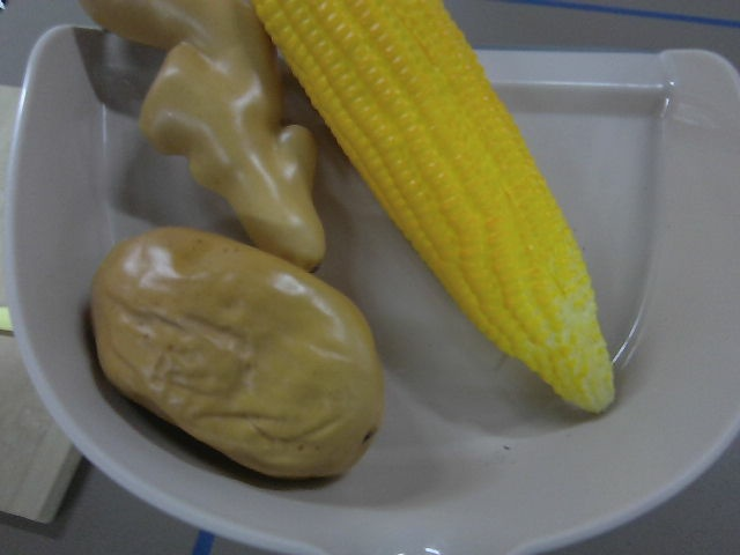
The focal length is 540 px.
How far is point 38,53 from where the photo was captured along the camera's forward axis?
0.586 feet

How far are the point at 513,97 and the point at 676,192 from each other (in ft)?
0.233

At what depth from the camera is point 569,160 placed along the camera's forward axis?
0.698 ft

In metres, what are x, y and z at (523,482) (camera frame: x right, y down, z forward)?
(0.045, 0.059, 0.158)

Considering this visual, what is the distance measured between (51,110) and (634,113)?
0.698ft

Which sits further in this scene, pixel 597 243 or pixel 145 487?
pixel 597 243

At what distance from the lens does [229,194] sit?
17.2 centimetres

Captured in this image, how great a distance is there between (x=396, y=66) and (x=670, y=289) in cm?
12.3

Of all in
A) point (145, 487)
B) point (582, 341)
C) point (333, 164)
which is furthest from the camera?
point (333, 164)

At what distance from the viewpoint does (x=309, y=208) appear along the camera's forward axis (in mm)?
175

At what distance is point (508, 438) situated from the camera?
18.2cm

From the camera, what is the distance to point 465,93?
0.171 m

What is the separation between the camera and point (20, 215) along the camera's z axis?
159 millimetres

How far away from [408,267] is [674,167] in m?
0.108

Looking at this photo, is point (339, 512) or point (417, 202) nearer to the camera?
point (339, 512)

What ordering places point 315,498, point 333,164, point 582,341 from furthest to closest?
point 333,164 → point 582,341 → point 315,498

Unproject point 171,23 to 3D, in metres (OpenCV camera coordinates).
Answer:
(-0.064, -0.083, 0.174)

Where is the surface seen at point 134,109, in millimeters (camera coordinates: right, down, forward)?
(-88, -64, 200)

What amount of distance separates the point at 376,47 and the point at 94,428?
0.134 metres

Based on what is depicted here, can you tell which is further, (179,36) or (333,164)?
(333,164)

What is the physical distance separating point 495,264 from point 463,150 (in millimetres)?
37

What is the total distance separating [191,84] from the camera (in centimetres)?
16.8

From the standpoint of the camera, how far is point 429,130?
0.167 metres
